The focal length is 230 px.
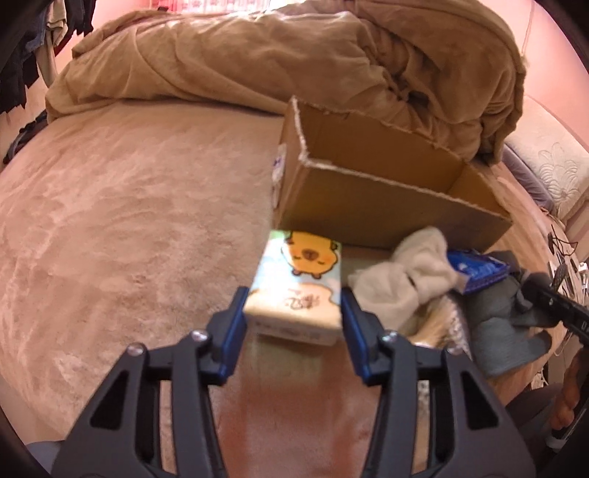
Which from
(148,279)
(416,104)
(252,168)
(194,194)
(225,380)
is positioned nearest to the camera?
(225,380)

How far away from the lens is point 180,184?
0.602 feet

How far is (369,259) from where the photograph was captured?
6.82 inches

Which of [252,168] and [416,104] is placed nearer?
[252,168]

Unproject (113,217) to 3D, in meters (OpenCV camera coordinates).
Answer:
(-0.154, -0.018, 0.148)

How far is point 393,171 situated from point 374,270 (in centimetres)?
16.9

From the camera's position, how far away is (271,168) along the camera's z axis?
22.1cm

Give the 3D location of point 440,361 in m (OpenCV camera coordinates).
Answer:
(0.057, 0.048, 0.063)

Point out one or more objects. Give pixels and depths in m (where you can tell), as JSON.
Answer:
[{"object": "rumpled tan duvet", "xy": [258, 55], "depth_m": 0.255}, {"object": "pillow", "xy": [552, 166]}, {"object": "open cardboard box", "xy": [387, 206], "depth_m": 0.127}]

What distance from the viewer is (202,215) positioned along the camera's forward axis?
0.165 m

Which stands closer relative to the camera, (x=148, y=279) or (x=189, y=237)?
(x=148, y=279)

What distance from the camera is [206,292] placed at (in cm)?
13.0

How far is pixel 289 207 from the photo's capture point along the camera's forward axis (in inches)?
5.28

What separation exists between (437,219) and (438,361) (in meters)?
0.107

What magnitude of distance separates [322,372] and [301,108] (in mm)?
215

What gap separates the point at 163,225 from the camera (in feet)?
0.503

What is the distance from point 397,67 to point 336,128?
0.263m

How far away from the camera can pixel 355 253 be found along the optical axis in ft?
0.567
